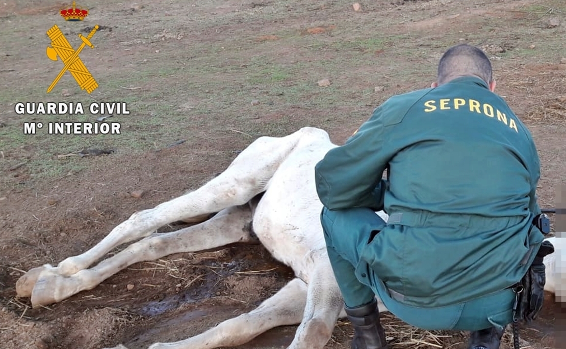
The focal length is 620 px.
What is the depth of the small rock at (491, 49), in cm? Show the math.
Endpoints: (481, 48), (506, 48)
Actual size ≈ 33.6 cm
Apparent size = 506 − 481 = 25 px
Distance from the camera = focal length × actual size / apparent size = 620 × 33.6 / 25 = 833.3 cm
